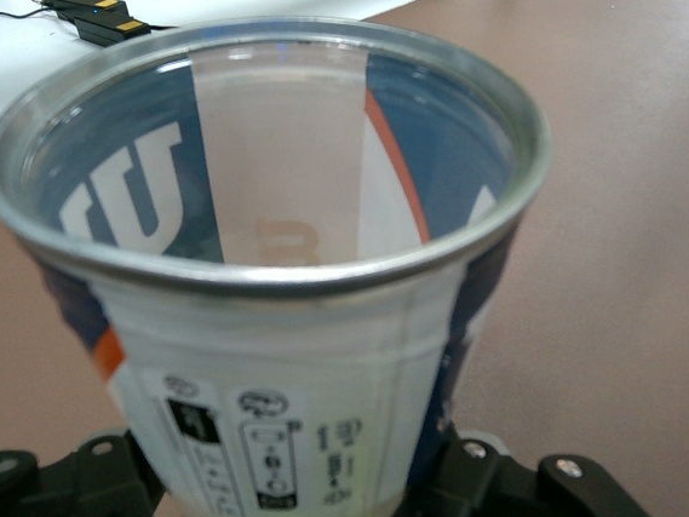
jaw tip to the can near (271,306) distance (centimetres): 11.3
